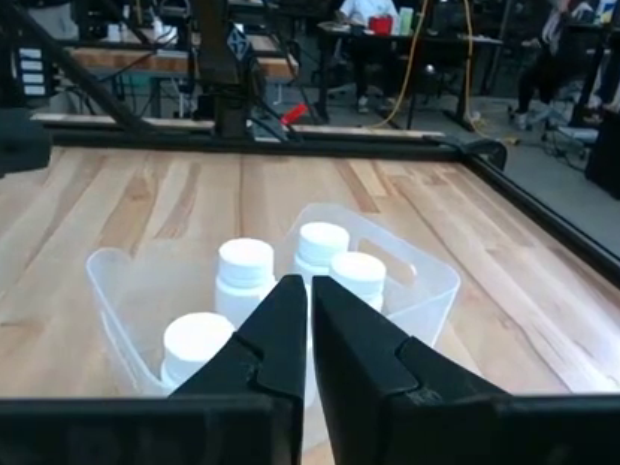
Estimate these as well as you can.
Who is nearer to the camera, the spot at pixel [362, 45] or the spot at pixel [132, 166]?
the spot at pixel [132, 166]
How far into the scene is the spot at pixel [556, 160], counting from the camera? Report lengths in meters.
4.055 metres
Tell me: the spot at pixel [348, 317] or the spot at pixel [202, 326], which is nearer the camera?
the spot at pixel [348, 317]
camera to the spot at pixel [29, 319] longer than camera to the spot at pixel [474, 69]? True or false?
false
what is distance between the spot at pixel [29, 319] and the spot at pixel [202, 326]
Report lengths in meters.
0.188 metres
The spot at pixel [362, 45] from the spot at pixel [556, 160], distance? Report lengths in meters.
1.816 metres
